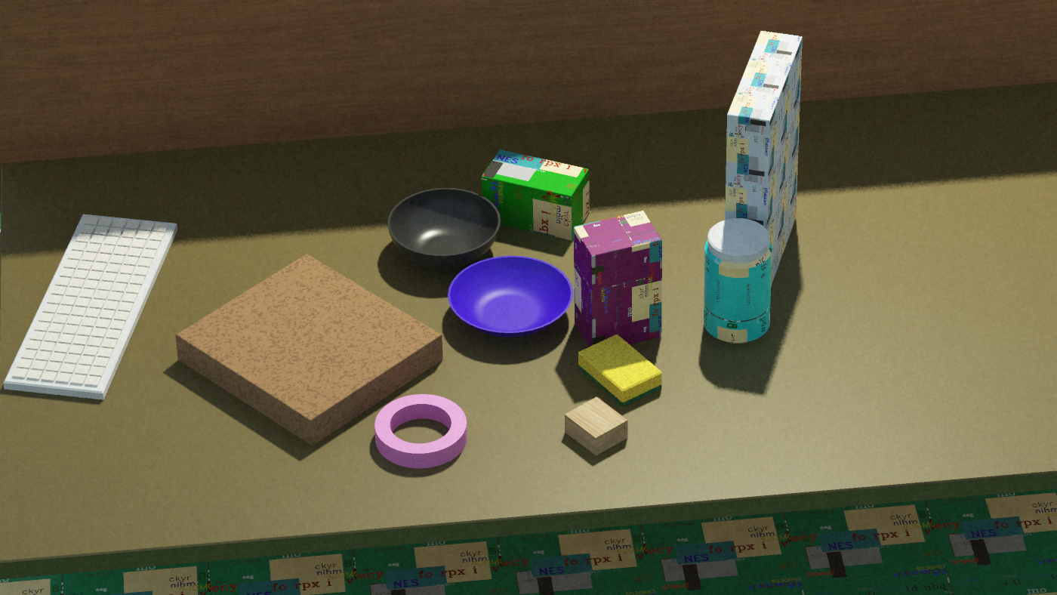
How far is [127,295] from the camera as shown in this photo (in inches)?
183.13

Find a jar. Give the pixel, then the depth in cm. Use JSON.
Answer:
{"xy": [738, 281], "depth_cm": 451.0}

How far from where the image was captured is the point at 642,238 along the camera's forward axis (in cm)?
449.9

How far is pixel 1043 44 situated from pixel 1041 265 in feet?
1.387

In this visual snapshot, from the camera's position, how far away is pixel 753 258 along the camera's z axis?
4497 millimetres

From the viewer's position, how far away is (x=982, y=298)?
15.232 ft

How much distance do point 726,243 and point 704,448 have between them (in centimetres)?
26.9

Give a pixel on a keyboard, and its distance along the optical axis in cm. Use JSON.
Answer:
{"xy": [91, 307], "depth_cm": 463.6}

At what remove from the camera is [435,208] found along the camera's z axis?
15.662 feet

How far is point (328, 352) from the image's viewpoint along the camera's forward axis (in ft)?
14.807

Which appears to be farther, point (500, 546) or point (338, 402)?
point (500, 546)

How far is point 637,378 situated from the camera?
448.4cm

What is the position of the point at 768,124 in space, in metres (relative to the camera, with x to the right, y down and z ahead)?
(0.298, -0.215, 4.464)

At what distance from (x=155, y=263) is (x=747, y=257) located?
79.3 centimetres

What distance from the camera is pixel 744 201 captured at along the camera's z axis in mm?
4548

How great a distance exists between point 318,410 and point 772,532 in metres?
1.022

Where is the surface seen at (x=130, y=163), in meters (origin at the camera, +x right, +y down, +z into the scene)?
(-0.543, -0.183, 4.909)

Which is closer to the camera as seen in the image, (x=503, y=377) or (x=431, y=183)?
(x=503, y=377)

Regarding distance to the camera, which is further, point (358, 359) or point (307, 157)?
point (307, 157)
